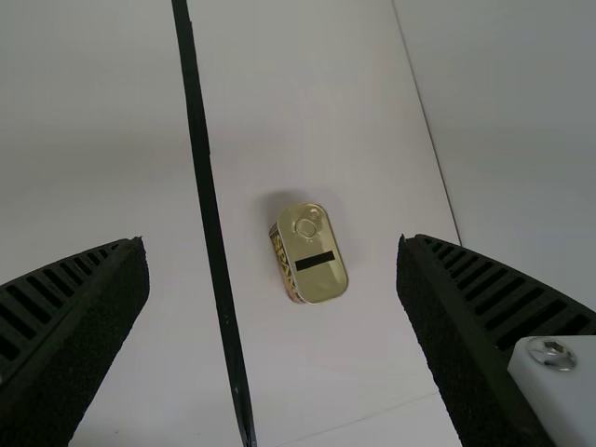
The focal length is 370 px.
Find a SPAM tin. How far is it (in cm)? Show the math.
Location: (309, 260)
Edge pixels: (291, 207), (322, 301)
Span in the image = sqrt((322 - 291)^2 + (301 - 207)^2) = 99 px
Physical span: about 9.8 cm
Depth = focal length * physical span / span in the image = 370 * 9.8 / 99 = 36.6 cm
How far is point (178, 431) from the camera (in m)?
0.338
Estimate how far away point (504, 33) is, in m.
0.387
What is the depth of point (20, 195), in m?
0.349
